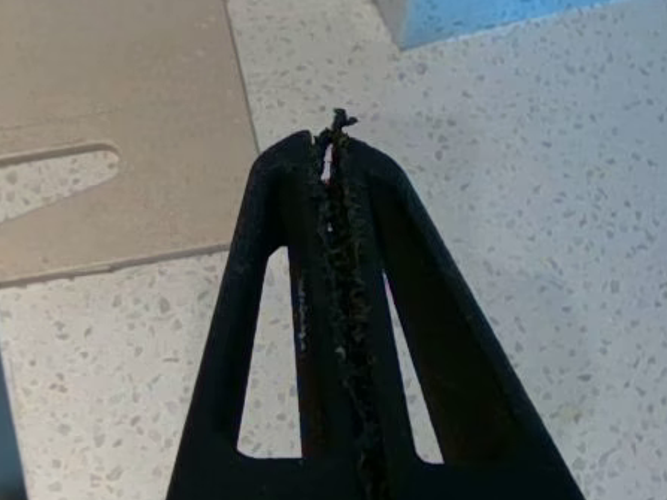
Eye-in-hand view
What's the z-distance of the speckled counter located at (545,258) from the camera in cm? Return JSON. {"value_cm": 36.3}
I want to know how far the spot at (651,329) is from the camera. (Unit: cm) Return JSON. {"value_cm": 35.5}
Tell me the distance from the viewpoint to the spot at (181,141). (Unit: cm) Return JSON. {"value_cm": 36.5}
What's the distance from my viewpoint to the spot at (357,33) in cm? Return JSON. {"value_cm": 39.3}
